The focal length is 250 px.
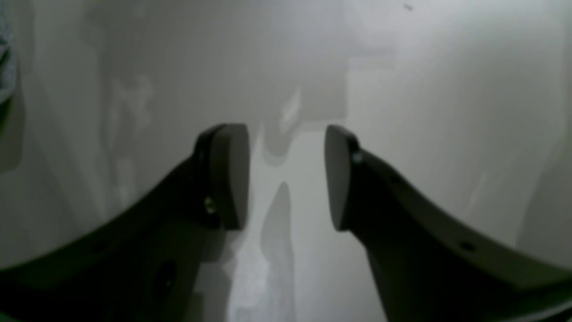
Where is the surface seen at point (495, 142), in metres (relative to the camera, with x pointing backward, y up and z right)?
(-0.180, 0.014, 0.154)

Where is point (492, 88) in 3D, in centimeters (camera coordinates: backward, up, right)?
(-17.2, 5.2, 14.6)

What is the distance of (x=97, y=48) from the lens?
12.8 cm

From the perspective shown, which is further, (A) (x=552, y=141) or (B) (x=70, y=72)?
(A) (x=552, y=141)

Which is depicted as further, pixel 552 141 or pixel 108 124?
pixel 552 141

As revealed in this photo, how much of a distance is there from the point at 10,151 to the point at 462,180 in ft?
0.920

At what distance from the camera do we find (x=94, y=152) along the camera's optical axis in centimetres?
13.4

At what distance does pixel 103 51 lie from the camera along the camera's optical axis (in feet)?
0.422

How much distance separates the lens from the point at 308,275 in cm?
16.8

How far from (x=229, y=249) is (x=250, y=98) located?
0.308 feet

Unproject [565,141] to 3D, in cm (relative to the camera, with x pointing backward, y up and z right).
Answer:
(-19.1, 1.6, 22.3)

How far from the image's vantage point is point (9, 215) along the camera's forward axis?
129 mm

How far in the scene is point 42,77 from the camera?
125mm

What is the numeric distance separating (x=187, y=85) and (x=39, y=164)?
0.089 meters

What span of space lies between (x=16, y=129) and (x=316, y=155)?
6.43 inches

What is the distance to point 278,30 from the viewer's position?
142 mm

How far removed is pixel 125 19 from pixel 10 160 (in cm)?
9.6

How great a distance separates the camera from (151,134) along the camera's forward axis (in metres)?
0.138

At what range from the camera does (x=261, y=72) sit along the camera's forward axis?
0.472 feet

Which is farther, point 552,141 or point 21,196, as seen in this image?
point 552,141

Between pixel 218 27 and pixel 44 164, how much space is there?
119 mm
